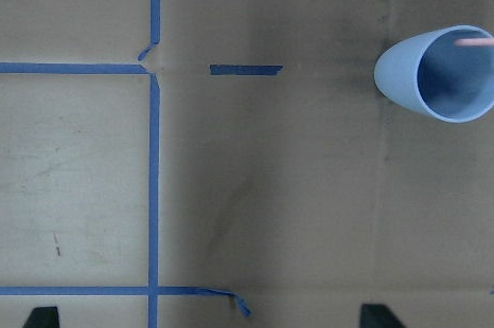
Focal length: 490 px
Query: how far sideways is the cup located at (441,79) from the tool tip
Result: 24.7cm to the right
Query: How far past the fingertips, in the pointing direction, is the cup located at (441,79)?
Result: 32.4cm
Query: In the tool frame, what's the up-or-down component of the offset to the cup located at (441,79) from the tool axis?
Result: 7.7cm up
